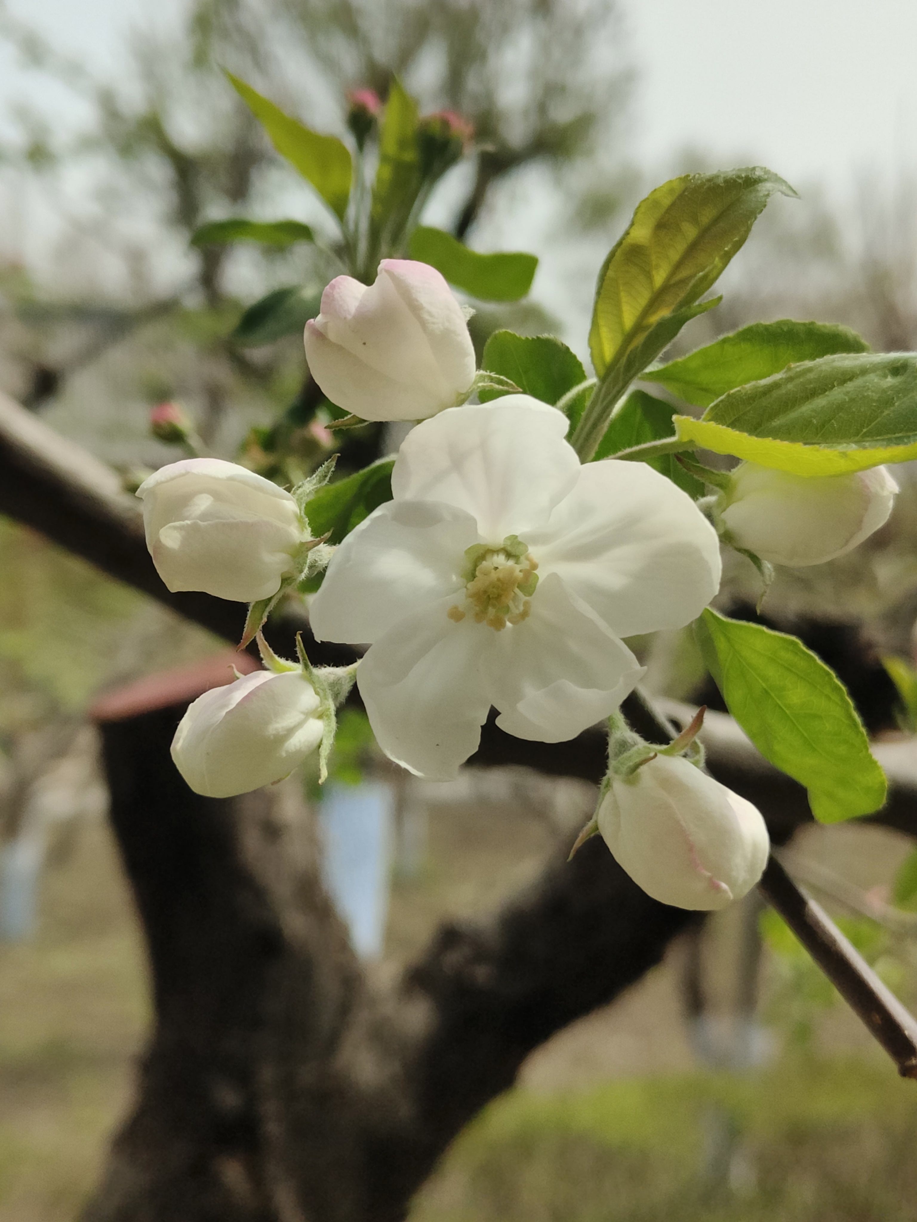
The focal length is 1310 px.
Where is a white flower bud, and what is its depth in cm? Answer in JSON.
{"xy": [802, 513], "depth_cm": 14.0}
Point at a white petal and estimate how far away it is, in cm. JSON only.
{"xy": [631, 549], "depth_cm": 14.1}
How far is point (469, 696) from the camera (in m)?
0.147
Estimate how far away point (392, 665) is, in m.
0.143
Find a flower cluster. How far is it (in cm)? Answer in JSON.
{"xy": [486, 582], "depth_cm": 15.2}
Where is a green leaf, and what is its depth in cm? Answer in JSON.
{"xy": [751, 357], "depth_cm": 16.5}
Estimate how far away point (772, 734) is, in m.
0.162
